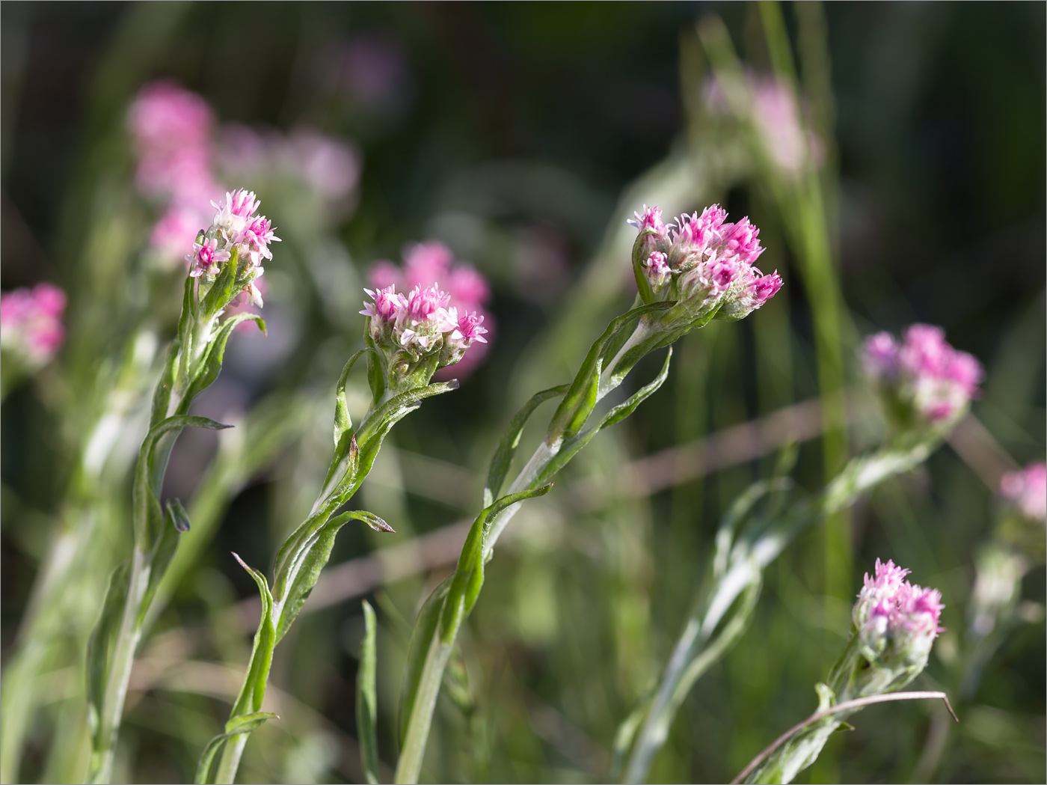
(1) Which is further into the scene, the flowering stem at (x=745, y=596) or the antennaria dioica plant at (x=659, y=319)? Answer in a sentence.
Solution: Comparing how far the flowering stem at (x=745, y=596) and the antennaria dioica plant at (x=659, y=319) are from the camera, the farther is the flowering stem.
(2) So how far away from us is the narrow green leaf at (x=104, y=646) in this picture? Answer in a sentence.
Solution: The camera's distance to the narrow green leaf at (x=104, y=646) comes out to 8.4 inches.
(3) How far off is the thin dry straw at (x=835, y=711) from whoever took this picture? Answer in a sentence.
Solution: The camera is separated from the thin dry straw at (x=835, y=711) by 7.6 inches.
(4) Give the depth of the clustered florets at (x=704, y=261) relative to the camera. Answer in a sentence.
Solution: The clustered florets at (x=704, y=261) have a depth from the camera of 7.6 inches.
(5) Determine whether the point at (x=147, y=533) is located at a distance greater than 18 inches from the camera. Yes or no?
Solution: no
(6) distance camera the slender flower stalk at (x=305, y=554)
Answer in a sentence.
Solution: The camera's distance to the slender flower stalk at (x=305, y=554) comes out to 7.5 inches.
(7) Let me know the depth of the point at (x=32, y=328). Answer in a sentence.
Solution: The range from the camera to the point at (x=32, y=328) is 10.7 inches.
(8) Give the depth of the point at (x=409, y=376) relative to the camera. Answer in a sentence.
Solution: The camera is separated from the point at (x=409, y=376) by 7.5 inches.
